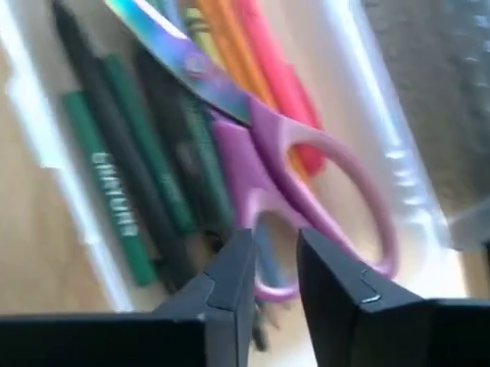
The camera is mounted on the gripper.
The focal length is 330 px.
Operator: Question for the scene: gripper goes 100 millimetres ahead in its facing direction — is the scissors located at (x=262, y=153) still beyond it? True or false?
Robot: false
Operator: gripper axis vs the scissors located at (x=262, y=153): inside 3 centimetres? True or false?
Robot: true
